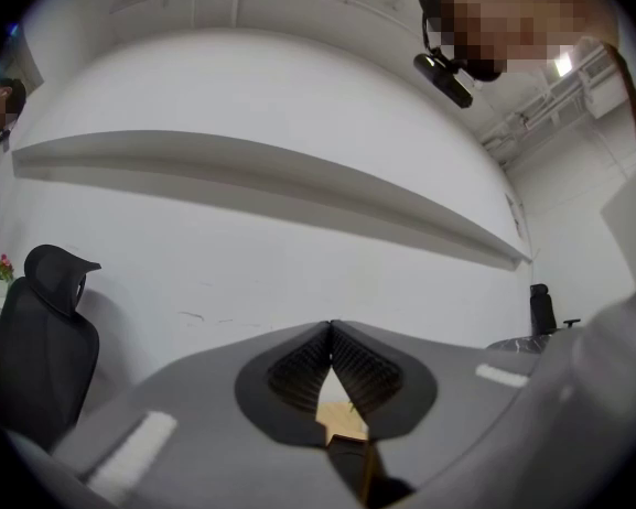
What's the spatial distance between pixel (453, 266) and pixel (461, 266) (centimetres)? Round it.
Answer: 10
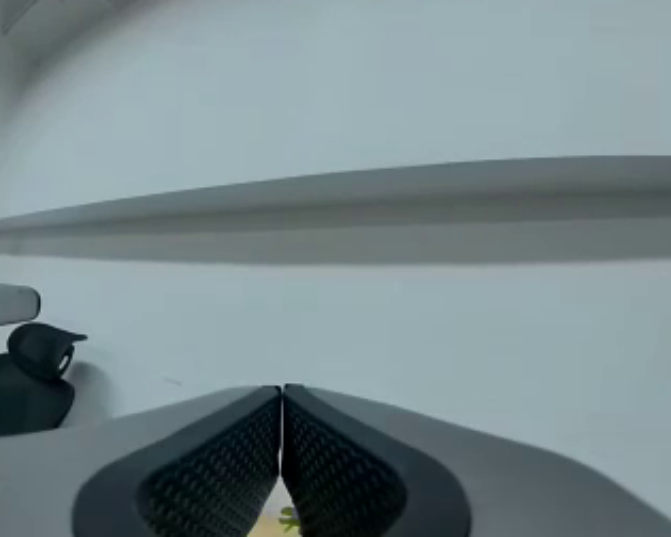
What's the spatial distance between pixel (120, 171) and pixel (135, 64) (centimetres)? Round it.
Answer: 63
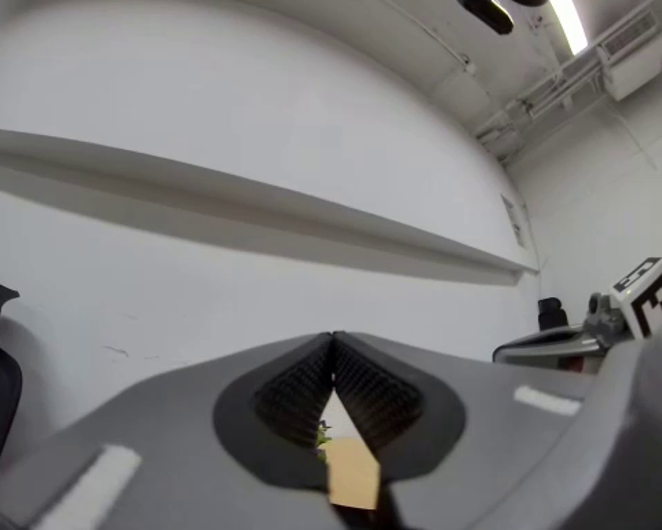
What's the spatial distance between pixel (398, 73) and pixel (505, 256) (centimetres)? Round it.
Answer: 178
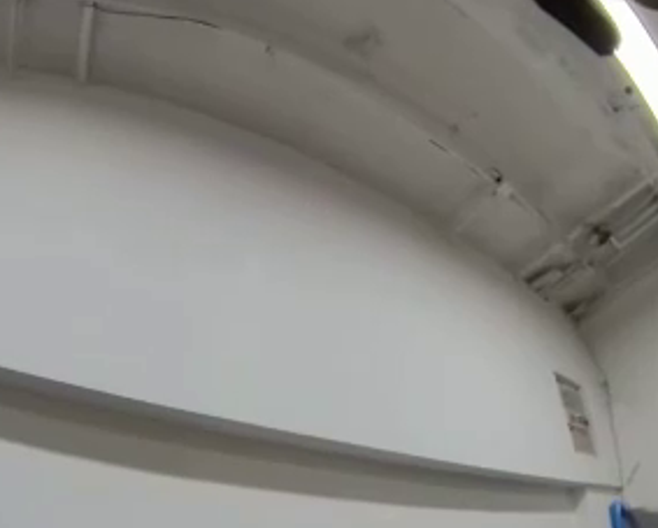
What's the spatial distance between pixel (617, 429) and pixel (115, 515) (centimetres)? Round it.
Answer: 336
